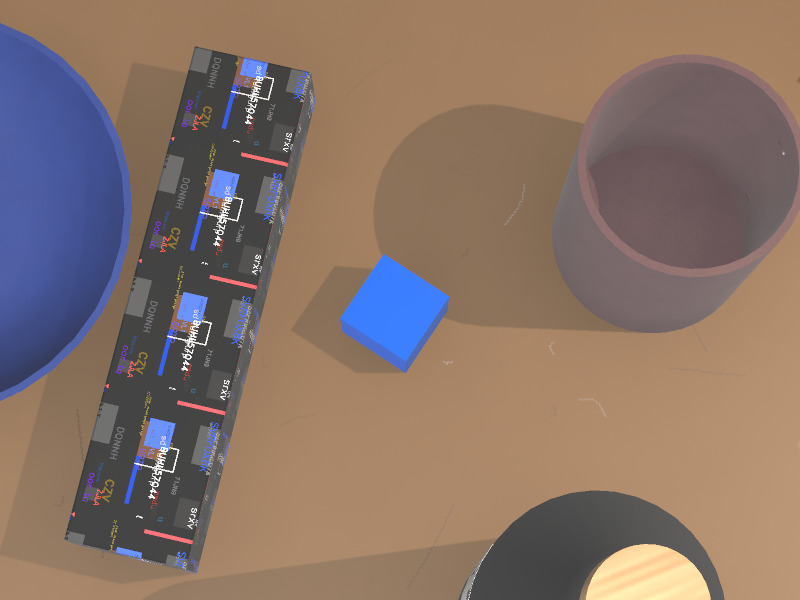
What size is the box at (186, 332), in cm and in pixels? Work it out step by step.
Physical size ≈ 19.9 cm
Edges: (130, 557), (255, 60)
Size in pixels = √((255 - 130)² + (557 - 60)²) = 512 px
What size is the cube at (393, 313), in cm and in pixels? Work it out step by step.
Physical size ≈ 3.6 cm
Edges: (370, 349), (418, 277)
Size in pixels = √((418 - 370)² + (349 - 277)²) = 87 px
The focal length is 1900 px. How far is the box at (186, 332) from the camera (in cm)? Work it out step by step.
Distance = focal length × physical size / size in pixels = 1900 × 19.9 / 512 = 73.8 cm
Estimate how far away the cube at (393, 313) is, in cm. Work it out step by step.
Distance = focal length × physical size / size in pixels = 1900 × 3.6 / 87 = 78.6 cm
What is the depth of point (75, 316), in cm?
74.4
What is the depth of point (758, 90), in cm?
67.3
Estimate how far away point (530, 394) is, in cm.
76.4
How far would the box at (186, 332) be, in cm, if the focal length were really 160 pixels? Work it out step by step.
Distance = focal length × physical size / size in pixels = 160 × 19.9 / 512 = 6.2 cm
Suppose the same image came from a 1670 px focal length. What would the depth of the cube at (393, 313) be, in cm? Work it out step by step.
Distance = focal length × physical size / size in pixels = 1670 × 3.6 / 87 = 69.1 cm
